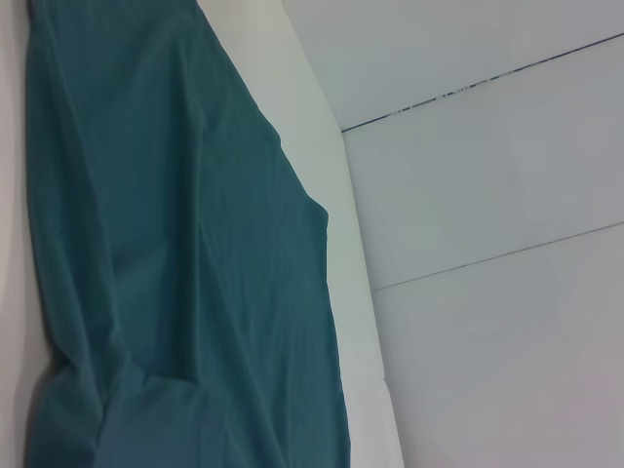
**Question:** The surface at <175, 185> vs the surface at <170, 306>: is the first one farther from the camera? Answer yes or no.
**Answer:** yes

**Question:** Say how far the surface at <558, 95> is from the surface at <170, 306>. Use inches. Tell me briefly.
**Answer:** Somewhere around 39.8 inches.

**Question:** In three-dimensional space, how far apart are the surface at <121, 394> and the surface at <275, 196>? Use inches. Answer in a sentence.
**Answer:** I get 16.0 inches.

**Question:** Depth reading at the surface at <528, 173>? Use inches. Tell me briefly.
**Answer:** Roughly 42.6 inches from the viewpoint.

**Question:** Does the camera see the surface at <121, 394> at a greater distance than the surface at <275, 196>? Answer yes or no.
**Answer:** no

